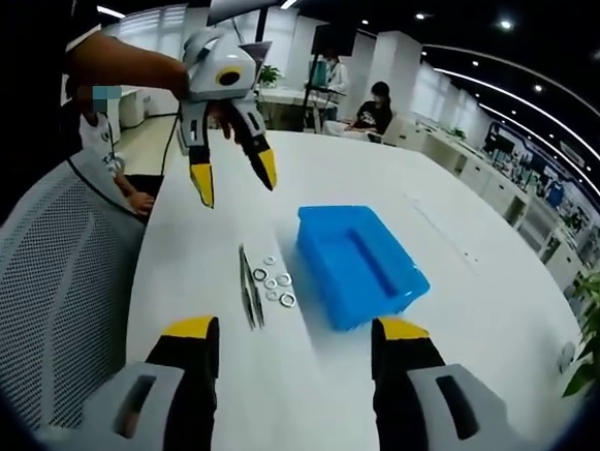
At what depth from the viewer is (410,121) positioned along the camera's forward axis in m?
2.970

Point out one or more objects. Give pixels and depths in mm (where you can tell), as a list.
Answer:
- mesh office chair [43, 278]
- blue container [358, 261]: 309 mm

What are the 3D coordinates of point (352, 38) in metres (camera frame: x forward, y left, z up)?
(1.281, -0.441, 1.544)

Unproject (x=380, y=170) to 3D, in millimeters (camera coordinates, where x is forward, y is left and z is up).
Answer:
(644, -255, 174)

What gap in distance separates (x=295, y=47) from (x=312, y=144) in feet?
12.138

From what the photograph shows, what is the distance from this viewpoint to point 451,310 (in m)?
0.256

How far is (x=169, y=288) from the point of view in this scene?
0.702 ft

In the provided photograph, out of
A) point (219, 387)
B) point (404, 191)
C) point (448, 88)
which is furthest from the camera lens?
point (448, 88)

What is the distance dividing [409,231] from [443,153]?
329.0 cm

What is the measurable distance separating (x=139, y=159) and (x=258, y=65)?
209.9cm

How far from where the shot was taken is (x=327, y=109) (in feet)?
7.022

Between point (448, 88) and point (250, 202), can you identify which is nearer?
point (250, 202)

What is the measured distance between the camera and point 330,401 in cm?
15.3

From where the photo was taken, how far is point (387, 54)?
9.838 ft

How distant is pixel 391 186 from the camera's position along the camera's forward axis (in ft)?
1.825

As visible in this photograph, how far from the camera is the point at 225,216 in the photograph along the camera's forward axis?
0.333m

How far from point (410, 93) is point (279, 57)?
2.752 meters

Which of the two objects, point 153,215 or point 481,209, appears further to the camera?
point 481,209
